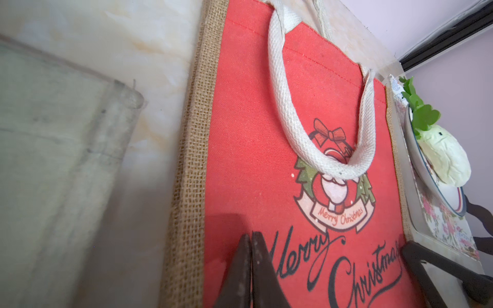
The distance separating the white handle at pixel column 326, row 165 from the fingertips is 8 centimeters.
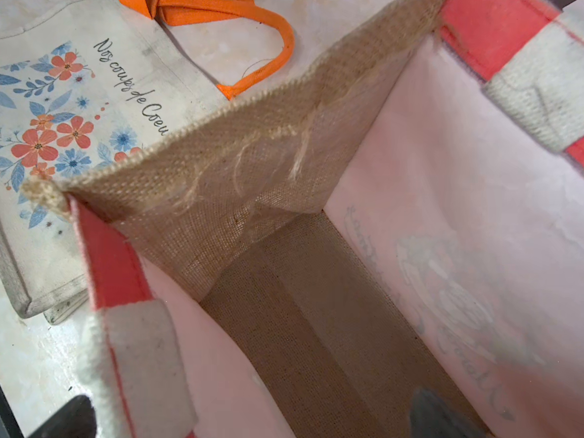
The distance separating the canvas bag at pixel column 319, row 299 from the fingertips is 24 centimeters.
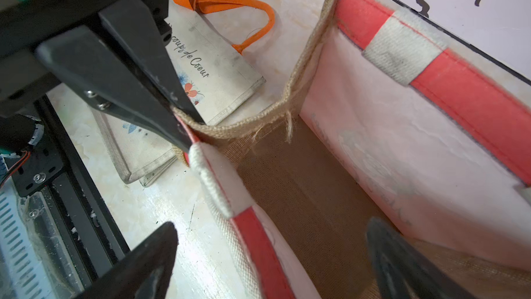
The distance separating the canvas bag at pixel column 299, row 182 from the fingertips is 24 centimeters.
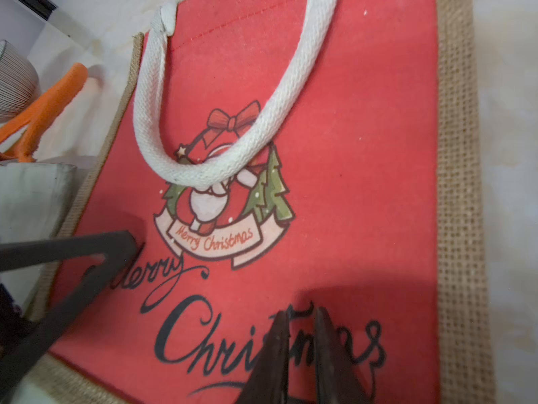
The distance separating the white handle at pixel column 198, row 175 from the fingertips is 9 centimeters.
